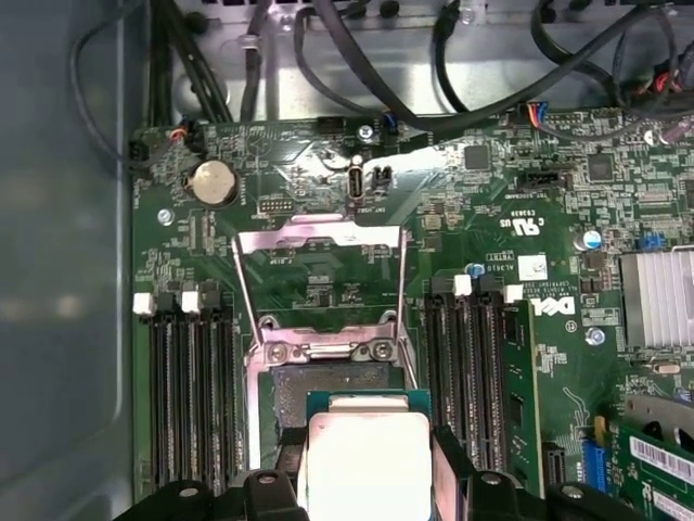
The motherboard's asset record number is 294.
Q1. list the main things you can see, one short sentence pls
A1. A green Dell motherboard with memory slots, an open CPU socket, a processor in black gripper jaws, a coin cell battery, a silver heatsink and black cables in a metal case.

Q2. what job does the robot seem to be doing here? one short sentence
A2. It seems to be installing or removing a CPU at the open motherboard socket.

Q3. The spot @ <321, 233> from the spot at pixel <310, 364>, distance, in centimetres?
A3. 6.8 cm

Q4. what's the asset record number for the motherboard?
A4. It's 294.

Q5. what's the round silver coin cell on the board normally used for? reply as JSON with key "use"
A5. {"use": "keeping the clock and BIOS settings powered when the machine is off"}

